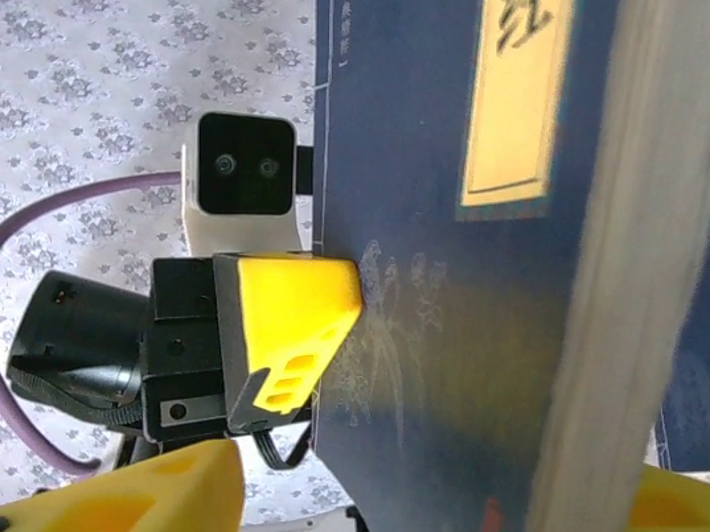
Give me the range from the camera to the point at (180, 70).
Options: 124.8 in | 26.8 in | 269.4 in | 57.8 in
26.8 in
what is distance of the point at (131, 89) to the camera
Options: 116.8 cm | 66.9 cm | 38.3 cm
66.9 cm
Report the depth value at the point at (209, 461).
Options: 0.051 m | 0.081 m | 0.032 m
0.081 m
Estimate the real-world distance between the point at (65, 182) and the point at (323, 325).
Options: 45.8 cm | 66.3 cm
66.3 cm
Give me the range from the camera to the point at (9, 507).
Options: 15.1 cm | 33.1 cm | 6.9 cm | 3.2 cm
6.9 cm
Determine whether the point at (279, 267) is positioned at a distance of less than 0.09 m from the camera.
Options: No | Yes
No
